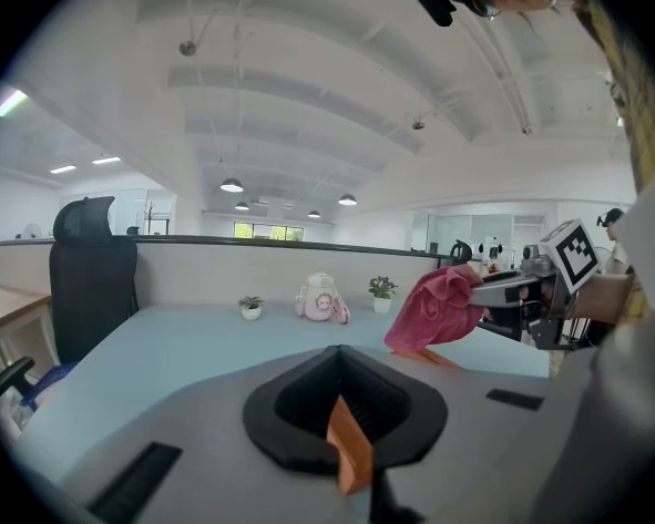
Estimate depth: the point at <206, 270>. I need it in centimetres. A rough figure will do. 56 centimetres.
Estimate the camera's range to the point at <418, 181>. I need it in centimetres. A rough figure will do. 335 centimetres.
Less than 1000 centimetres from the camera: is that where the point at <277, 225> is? Yep.
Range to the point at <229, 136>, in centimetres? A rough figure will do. 307 centimetres.
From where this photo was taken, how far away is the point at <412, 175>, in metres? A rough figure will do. 3.45 metres.
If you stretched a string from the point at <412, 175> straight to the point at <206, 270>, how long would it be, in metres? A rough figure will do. 4.36 metres.
